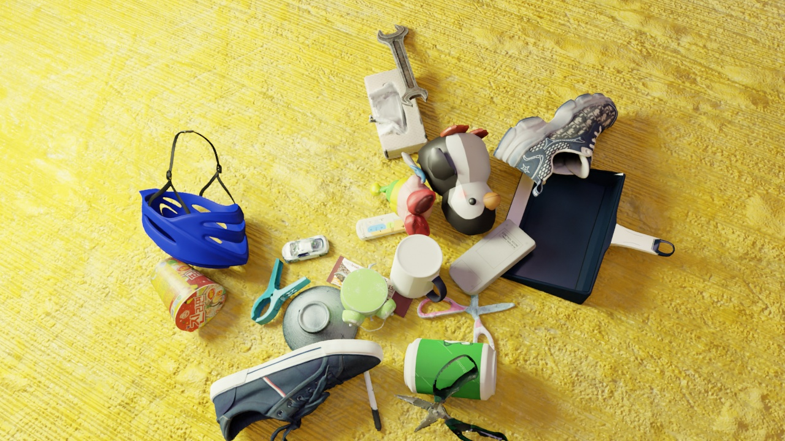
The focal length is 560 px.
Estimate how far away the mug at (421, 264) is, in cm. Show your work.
Edges: (418, 234), (418, 298)
Physical size ≈ 10.9 cm
Size in the image = 298 - 234 = 64 px
Distance from the camera = focal length × physical size / size in the image = 560 × 10.9 / 64 = 95.4 cm
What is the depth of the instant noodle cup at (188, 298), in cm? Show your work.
Edges: (151, 273), (216, 314)
Physical size ≈ 13.6 cm
Size in the image = √((216 - 151)² + (314 - 273)²) = 77 px
Distance from the camera = focal length × physical size / size in the image = 560 × 13.6 / 77 = 98.9 cm
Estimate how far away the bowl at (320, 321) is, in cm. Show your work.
Edges: (285, 340), (357, 326)
Physical size ≈ 12.7 cm
Size in the image = √((357 - 285)² + (340 - 326)²) = 73 px
Distance from the camera = focal length × physical size / size in the image = 560 × 12.7 / 73 = 97.4 cm
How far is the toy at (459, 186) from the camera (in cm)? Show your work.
Edges: (452, 125), (472, 235)
Physical size ≈ 20.1 cm
Size in the image = √((472 - 452)² + (235 - 125)²) = 112 px
Distance from the camera = focal length × physical size / size in the image = 560 × 20.1 / 112 = 100.5 cm
